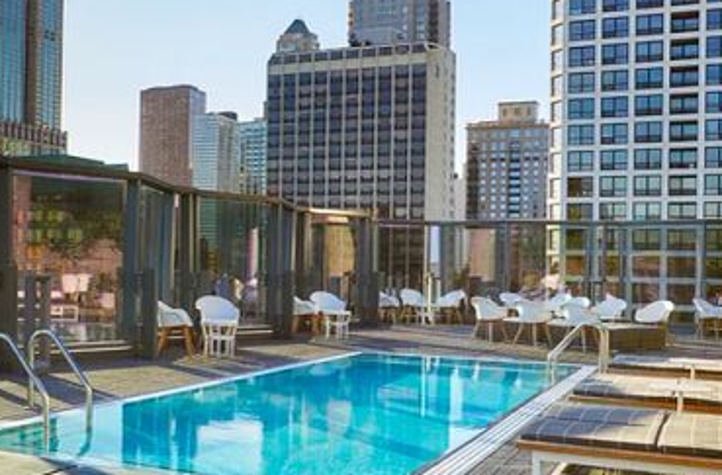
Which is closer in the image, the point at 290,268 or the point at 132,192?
the point at 132,192

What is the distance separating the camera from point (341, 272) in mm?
16408

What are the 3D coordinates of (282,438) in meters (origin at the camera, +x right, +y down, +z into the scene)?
(-0.58, 1.47, 7.28)

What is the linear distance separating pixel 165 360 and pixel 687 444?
7.13m

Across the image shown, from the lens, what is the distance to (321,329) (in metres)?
15.0

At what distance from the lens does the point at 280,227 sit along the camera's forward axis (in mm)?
14215

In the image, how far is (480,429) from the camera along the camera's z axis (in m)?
7.53

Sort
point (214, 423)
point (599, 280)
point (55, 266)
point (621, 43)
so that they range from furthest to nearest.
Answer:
point (621, 43) → point (599, 280) → point (55, 266) → point (214, 423)

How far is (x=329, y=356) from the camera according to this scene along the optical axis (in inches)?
471

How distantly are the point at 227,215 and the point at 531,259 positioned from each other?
6.69 meters

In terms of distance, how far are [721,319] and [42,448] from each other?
526 inches

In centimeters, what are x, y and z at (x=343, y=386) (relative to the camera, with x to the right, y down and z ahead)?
(-19, 150, 1010)

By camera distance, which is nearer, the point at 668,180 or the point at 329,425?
the point at 329,425

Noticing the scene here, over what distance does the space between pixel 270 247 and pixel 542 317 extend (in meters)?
3.88

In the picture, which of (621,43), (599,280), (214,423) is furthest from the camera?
(621,43)

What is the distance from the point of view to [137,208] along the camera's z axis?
11.0 meters

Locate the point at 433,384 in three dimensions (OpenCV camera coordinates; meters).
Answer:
(0.74, 1.52, 10.42)

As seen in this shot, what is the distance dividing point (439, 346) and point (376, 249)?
11.9 ft

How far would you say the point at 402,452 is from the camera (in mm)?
6847

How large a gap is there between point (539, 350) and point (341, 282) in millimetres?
4069

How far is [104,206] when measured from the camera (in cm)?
1080

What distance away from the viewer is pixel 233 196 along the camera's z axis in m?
13.0

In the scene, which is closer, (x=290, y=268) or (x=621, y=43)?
(x=290, y=268)
